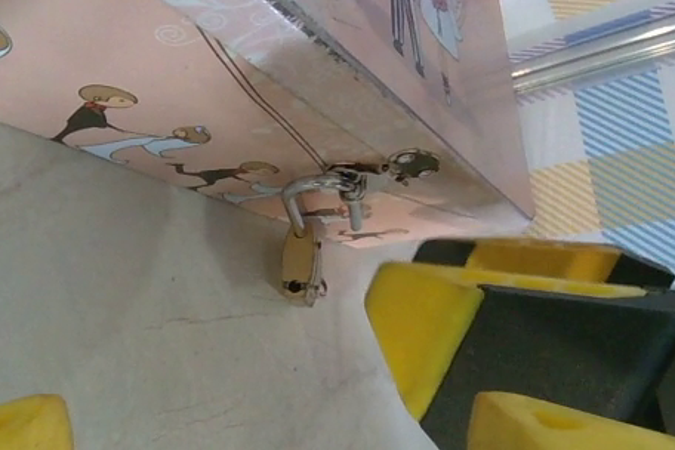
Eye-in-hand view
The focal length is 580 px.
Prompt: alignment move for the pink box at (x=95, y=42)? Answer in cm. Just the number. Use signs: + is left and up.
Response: [+3.4, +5.1]

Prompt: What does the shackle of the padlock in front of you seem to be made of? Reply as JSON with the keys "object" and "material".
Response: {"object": "padlock shackle", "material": "metal"}

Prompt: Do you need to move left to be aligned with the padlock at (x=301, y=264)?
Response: No

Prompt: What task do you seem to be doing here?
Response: Working with a padlock on a box

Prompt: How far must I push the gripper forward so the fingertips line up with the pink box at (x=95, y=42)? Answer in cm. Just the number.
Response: 4.8

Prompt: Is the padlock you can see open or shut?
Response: The padlock is open, with one end of its shackle free.

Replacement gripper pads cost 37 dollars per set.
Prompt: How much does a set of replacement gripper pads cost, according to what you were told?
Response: 37 dollars

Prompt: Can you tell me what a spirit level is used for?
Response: A spirit level is used to check whether a surface is perfectly horizontal or vertical.

